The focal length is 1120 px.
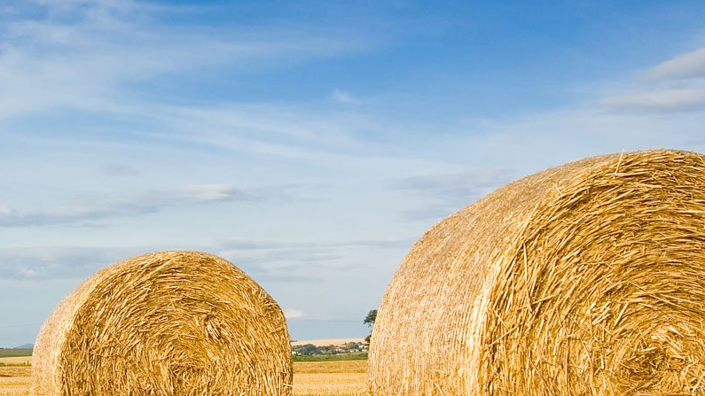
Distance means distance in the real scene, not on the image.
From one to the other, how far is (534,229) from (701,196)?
99cm

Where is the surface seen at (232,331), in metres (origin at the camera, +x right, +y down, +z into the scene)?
(-1.10, 1.23, 10.19)

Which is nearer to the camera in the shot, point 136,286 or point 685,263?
point 685,263

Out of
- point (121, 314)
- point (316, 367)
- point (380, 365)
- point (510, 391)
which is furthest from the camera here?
point (316, 367)

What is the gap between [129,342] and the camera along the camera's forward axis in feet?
32.1

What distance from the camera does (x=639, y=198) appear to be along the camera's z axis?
19.9 ft

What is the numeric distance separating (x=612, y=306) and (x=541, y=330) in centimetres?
43

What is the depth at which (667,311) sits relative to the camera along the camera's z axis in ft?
19.7

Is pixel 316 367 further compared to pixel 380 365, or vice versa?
pixel 316 367

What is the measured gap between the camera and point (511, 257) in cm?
570

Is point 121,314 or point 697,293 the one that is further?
point 121,314

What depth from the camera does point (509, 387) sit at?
18.5 feet

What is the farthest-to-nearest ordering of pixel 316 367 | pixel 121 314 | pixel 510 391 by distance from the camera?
pixel 316 367
pixel 121 314
pixel 510 391

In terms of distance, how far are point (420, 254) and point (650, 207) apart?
4.50 feet

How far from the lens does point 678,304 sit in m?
6.03

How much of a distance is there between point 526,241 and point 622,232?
57 cm

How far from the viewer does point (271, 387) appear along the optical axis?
33.4 ft

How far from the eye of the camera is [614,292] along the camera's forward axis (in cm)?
594

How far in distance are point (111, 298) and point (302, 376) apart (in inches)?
866

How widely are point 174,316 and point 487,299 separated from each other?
16.2 ft

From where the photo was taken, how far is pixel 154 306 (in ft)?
32.7

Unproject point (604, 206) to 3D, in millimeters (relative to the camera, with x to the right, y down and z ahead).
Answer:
(1279, 55, 5950)

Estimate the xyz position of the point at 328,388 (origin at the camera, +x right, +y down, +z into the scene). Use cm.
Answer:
(-51, 405, 2361)
